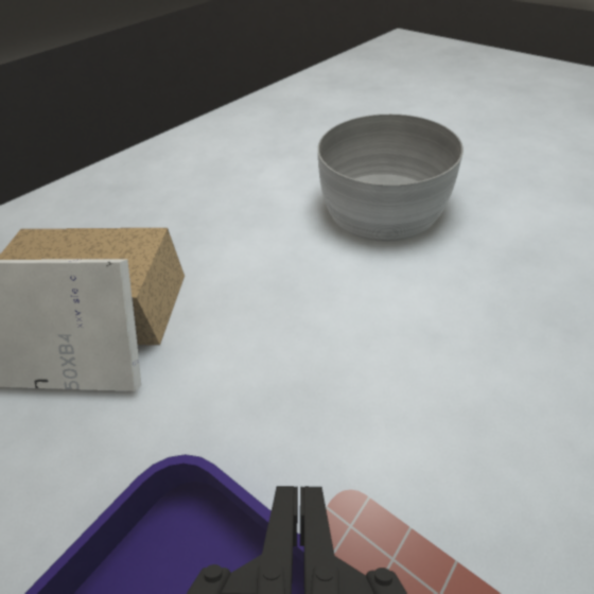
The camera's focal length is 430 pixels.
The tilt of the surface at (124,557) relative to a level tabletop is 0°.
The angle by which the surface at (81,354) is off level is 57°.
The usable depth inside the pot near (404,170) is 51 mm.
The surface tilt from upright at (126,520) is 0°.
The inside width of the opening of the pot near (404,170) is 104 mm.
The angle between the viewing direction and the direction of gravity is 43°.
